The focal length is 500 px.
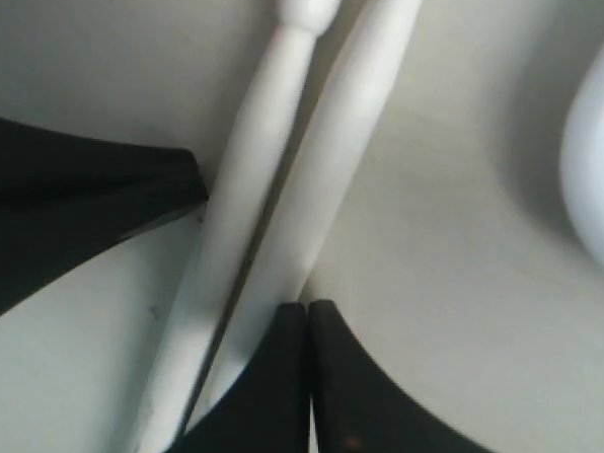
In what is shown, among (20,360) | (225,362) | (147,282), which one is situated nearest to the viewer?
(225,362)

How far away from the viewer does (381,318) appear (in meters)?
0.127

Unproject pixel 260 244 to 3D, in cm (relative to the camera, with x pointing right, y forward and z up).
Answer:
(-1.0, 11.6, -0.4)

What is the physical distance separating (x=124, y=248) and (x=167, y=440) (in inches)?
2.22

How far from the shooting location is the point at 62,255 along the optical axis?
0.088 m

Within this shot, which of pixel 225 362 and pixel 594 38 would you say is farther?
pixel 225 362

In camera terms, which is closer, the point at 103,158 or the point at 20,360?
the point at 103,158

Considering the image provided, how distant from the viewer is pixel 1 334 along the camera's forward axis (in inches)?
7.13

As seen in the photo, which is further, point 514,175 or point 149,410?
point 149,410

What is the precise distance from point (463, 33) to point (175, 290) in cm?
10.3

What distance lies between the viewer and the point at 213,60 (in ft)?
0.427

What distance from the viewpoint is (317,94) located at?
0.387 ft

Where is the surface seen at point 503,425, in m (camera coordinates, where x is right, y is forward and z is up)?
(0.047, 0.120, -0.046)

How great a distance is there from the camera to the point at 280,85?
0.107 metres

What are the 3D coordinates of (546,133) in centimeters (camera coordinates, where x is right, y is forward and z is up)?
(5.1, 10.5, 2.0)

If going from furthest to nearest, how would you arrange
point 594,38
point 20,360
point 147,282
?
point 20,360
point 147,282
point 594,38

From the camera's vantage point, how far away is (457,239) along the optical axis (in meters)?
0.116

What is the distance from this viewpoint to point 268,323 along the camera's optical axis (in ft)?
0.378

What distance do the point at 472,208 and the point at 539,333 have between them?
31 mm

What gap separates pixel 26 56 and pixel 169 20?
5.4 cm

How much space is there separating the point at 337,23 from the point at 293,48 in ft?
0.050

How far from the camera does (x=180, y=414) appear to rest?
5.04 inches

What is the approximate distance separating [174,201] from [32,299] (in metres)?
0.092
